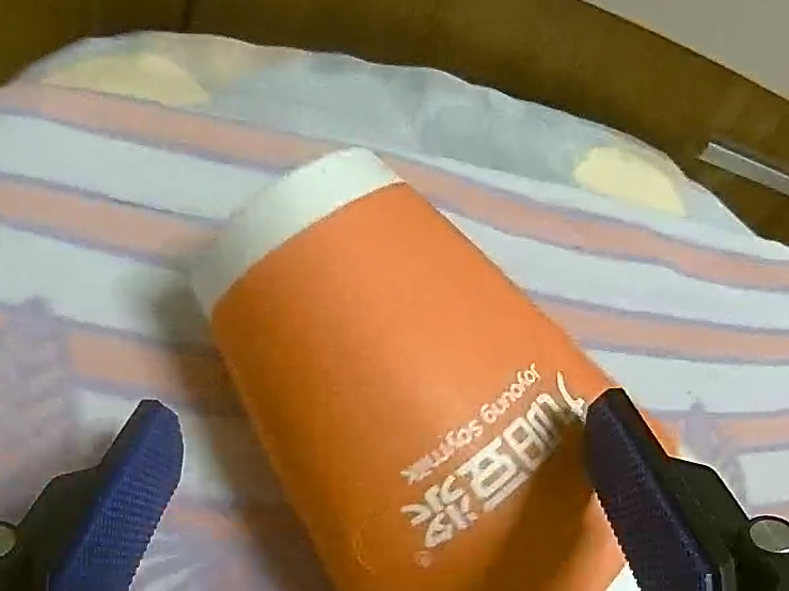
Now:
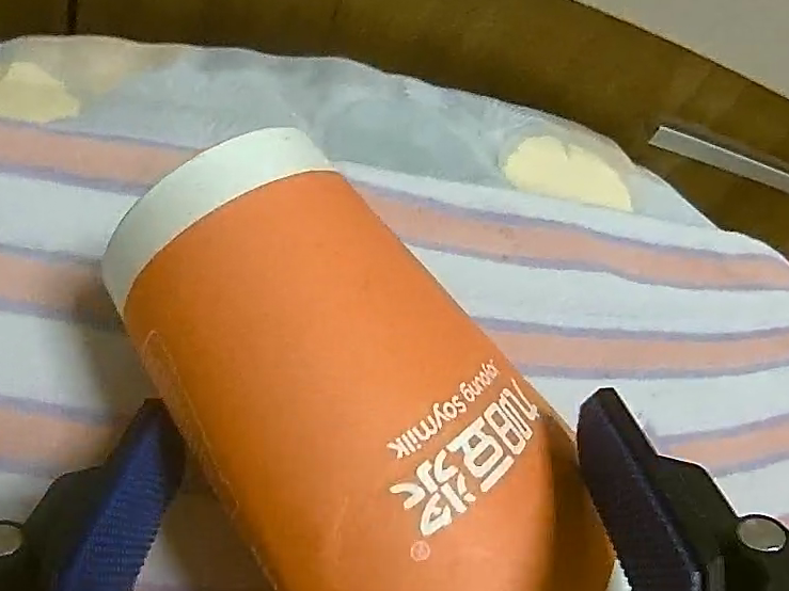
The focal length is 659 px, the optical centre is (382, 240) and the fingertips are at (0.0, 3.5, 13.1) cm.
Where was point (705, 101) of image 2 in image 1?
[751, 123]
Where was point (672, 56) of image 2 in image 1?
[723, 79]
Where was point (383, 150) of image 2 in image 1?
[470, 150]
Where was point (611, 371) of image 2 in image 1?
[662, 351]
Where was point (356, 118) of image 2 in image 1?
[446, 123]
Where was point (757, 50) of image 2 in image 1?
out of view
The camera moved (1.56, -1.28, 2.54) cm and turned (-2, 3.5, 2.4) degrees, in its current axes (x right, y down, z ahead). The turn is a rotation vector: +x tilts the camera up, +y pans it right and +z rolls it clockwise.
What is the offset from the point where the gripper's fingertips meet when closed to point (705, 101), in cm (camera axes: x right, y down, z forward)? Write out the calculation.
In image 1: (751, 123)
Lens distortion: too large to triangulate
Depth ≈ 24.8 cm
Right of the camera ≈ 13.5 cm
Down from the camera ≈ -5.8 cm
From the fingertips = (right, down, depth) - fingertips = (13.5, -5.8, 24.8) - (0.0, 3.5, 13.1) = (13.5, -9.3, 11.7) cm
Between the fingers? no
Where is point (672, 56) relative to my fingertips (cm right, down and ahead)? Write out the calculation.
In image 1: (723, 79)
Lens distortion: too large to triangulate
Depth ≈ 22.7 cm
Right of the camera ≈ 11.1 cm
Down from the camera ≈ -7.1 cm
From the fingertips = (right, down, depth) - fingertips = (11.1, -7.1, 22.7) - (0.0, 3.5, 13.1) = (11.1, -10.6, 9.6) cm
Between the fingers? no
